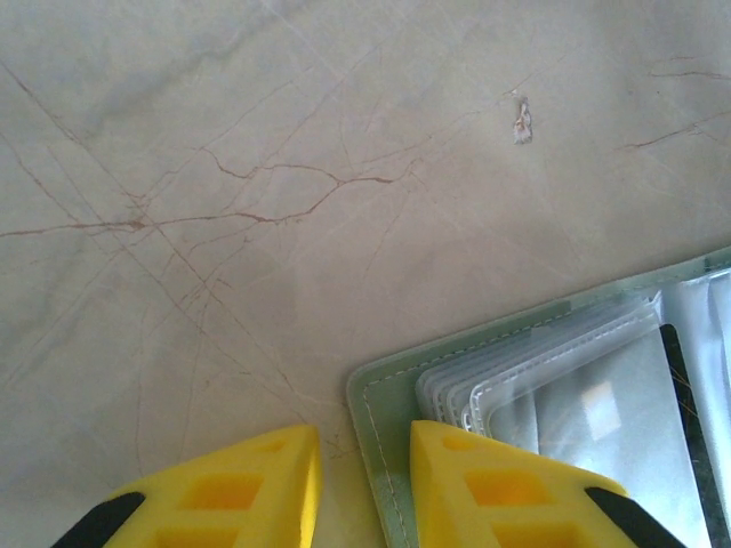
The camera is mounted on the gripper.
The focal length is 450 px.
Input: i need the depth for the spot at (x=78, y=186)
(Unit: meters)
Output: Approx. 0.081m.
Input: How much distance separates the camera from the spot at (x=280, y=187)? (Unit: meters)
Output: Approx. 0.091m.
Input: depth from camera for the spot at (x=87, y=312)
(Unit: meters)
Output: Approx. 0.081m.
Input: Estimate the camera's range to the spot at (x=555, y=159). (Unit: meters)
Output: Approx. 0.111m.
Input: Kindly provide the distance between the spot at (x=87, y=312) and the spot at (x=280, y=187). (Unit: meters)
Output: Approx. 0.043m.
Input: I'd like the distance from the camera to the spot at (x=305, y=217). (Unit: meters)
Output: Approx. 0.093m.
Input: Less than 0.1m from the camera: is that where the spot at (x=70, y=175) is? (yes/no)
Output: Yes.
